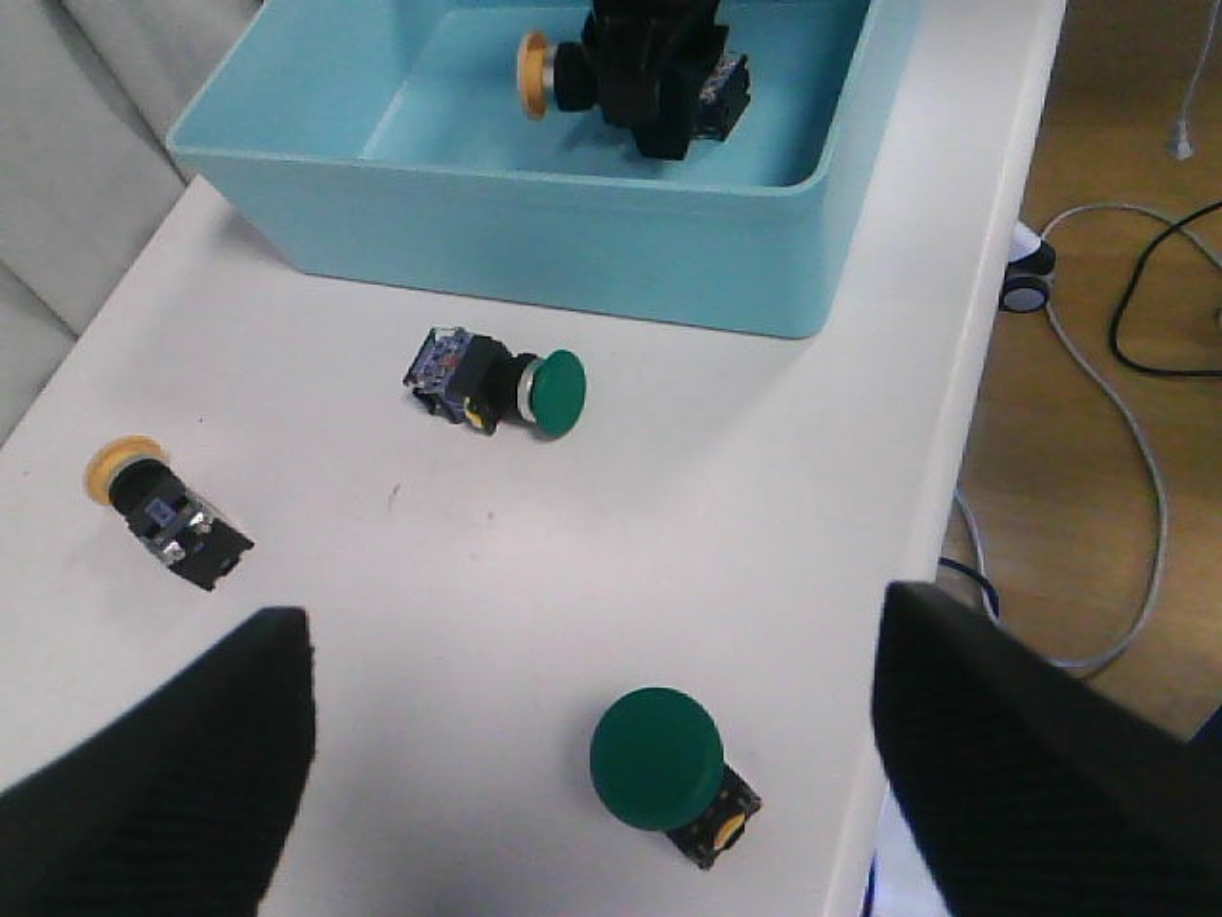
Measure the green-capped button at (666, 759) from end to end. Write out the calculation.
True size ~ 3.7 cm
Edges: (590, 759), (722, 759)
Size in the image = 722 - 590 = 132 px
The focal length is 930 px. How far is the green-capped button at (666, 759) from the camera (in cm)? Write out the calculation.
Distance = focal length * true size / size in the image = 930 * 3.7 / 132 = 26.1 cm
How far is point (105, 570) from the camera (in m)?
0.45
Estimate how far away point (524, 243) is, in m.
0.41
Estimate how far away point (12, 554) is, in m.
0.47
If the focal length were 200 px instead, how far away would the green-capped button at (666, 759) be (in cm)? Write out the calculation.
Distance = focal length * true size / size in the image = 200 * 3.7 / 132 = 5.6 cm
